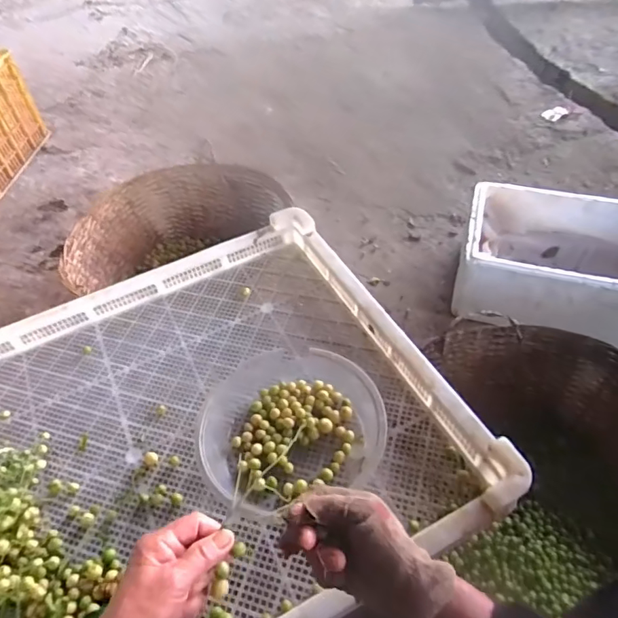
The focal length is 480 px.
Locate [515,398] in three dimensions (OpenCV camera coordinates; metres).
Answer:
(0.504, 0.220, 1.185)

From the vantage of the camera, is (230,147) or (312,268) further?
(230,147)

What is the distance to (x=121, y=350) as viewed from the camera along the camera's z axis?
2.787 ft

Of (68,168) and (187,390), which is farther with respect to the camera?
(68,168)

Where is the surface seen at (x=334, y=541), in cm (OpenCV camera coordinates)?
(2.2, 20.2, 42.1)

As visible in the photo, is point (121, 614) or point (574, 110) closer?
point (121, 614)

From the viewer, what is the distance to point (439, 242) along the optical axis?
5.282ft

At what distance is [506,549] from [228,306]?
0.647m

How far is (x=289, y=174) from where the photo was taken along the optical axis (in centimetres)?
204.1

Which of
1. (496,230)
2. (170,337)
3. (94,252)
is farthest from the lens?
(496,230)

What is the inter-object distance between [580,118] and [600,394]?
1359mm

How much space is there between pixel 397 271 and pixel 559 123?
1.155 m

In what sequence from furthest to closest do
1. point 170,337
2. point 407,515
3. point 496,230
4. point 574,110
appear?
point 574,110 → point 496,230 → point 170,337 → point 407,515

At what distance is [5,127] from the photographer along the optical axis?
2.073 m

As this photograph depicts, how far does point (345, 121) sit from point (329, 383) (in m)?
2.129

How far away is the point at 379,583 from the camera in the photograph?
384mm

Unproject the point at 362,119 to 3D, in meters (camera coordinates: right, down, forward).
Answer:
(0.281, -0.997, 2.556)

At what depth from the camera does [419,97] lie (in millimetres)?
2630

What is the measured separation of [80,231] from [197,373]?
748 mm

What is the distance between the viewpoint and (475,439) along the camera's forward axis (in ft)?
2.057

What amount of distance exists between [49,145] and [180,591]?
8.566ft

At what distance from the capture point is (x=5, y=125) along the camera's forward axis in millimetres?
2071

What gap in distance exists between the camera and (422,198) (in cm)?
185.2
